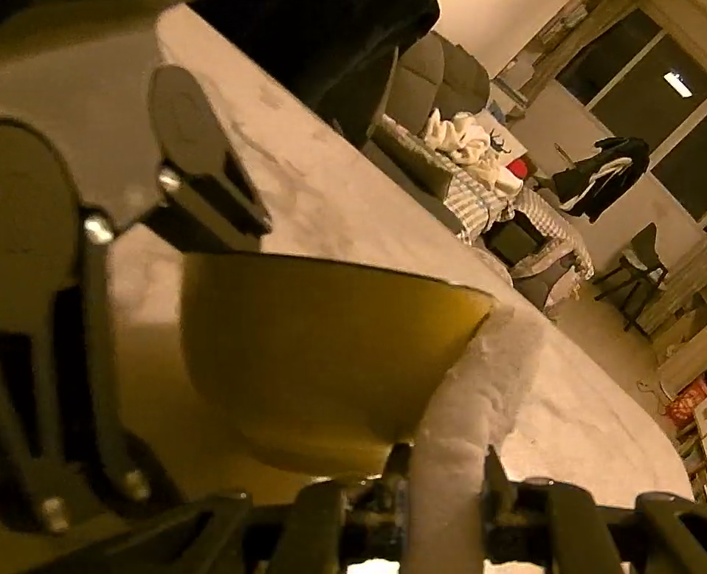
distance camera the spot at (313, 400)
Measure in millimetres. No need to be exact. 124 millimetres
distance camera the spot at (266, 312)
Measure in millimetres. No need to be exact. 124 millimetres
distance camera the spot at (545, 74)
Measure in millimetres. No need to be exact. 3919 millimetres
distance camera the spot at (620, 89)
Measure in millimetres. No need to be exact. 3907 millimetres
